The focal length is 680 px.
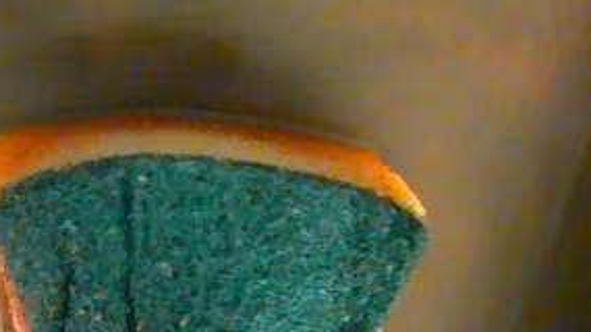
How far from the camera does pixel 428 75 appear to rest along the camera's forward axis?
4.39 inches

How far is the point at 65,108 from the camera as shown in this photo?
0.323 ft

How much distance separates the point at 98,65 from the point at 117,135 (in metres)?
0.013

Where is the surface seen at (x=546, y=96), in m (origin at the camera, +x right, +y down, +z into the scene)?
(0.039, -0.011, 0.117)

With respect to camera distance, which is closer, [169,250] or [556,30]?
[169,250]

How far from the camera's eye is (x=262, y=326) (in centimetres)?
8.7

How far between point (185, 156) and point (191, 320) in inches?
0.83

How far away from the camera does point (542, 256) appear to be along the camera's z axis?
0.119 meters

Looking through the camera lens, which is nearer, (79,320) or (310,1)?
(79,320)

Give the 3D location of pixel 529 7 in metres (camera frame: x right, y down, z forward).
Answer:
(0.036, -0.024, 0.114)

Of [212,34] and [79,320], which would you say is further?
[212,34]

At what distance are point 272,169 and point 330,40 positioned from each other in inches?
1.26

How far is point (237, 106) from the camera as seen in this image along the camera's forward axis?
105 mm

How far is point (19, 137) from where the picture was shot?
3.79 inches

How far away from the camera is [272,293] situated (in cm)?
8.6

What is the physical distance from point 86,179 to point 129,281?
0.014m

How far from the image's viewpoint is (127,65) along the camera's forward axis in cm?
10.0

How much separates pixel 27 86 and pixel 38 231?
2.8 cm

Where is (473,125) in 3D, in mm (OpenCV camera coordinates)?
(28, -6, 114)

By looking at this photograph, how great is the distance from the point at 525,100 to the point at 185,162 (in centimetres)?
6.1

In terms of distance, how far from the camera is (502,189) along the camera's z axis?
0.381ft
